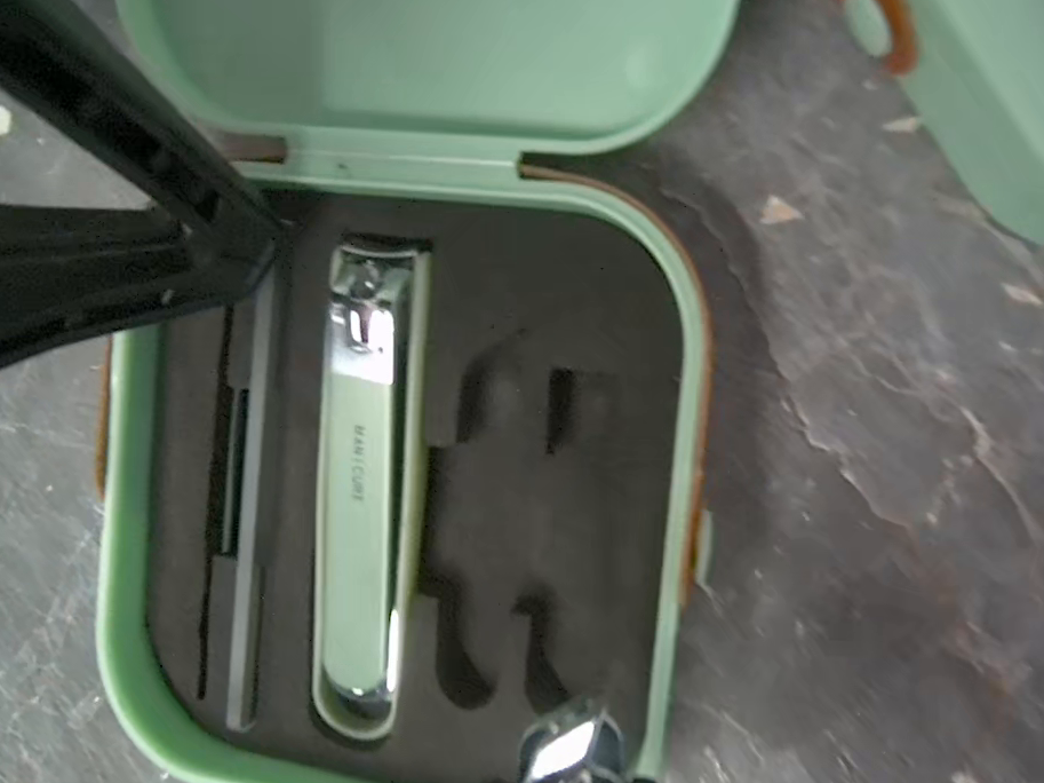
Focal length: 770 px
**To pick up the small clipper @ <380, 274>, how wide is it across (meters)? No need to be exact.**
Roughly 0.02 m.

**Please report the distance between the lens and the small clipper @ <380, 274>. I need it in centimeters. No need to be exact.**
About 14 cm from the camera.

